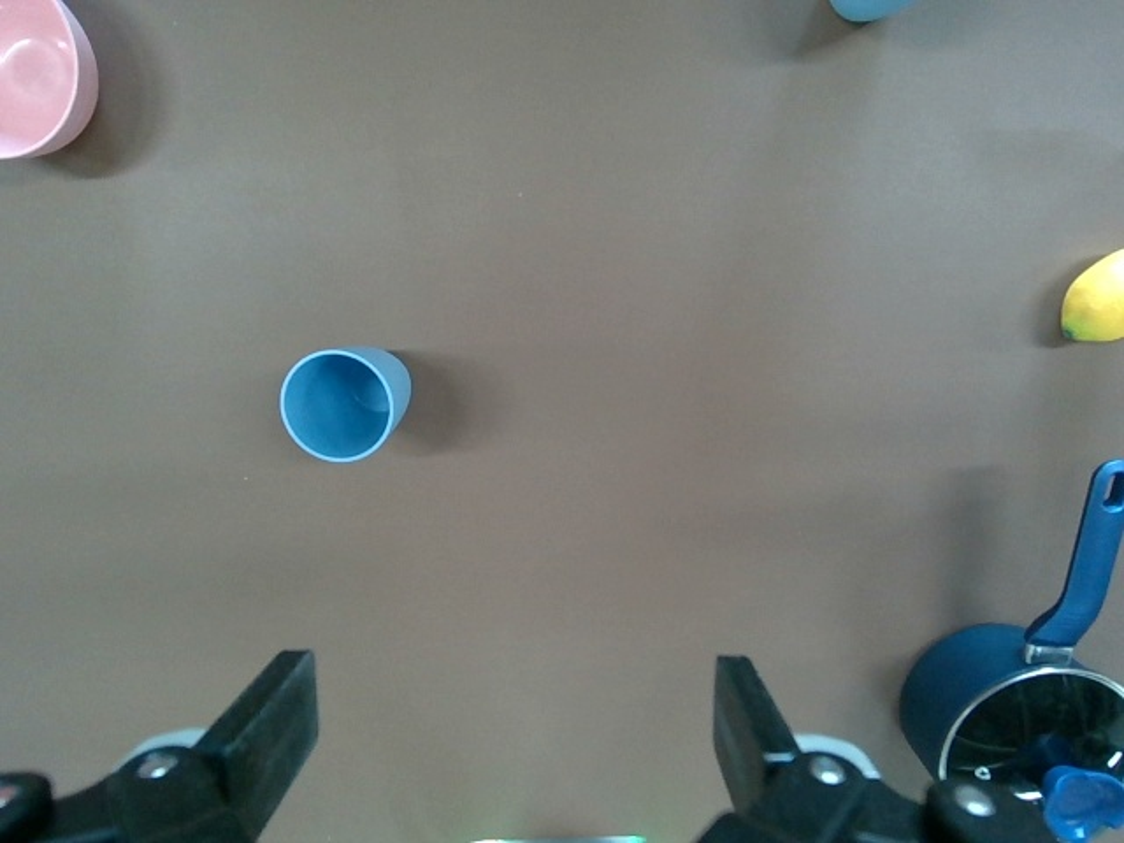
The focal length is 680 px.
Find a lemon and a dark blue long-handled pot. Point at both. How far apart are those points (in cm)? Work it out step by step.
Lemon: pixel (1093, 297), depth ≈ 50.8 cm
Dark blue long-handled pot: pixel (1017, 705), depth ≈ 54.3 cm
Offset in the image plane ≈ 32.4 cm
Depth offset = 54.3 − 50.8 = 3.5 cm
Total distance = √(offset in the image plane² + depth offset²) = √(32.4² + 3.5²) = 32.6 cm
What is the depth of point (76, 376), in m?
0.572
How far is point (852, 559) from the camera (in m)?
0.596
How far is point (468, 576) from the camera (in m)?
0.605
